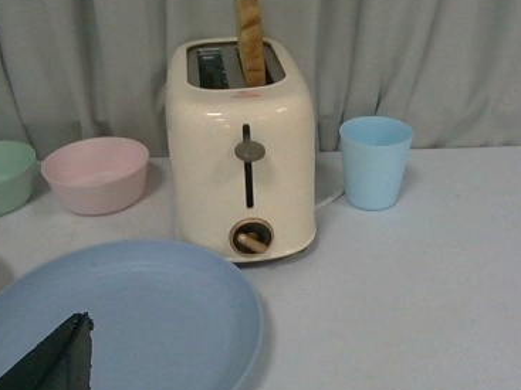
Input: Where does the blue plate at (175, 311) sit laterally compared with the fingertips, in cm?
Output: 7.5 centimeters to the left.
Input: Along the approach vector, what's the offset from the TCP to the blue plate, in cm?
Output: 28.7 centimeters.
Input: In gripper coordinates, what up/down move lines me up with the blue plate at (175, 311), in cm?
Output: 25.9 centimeters down.
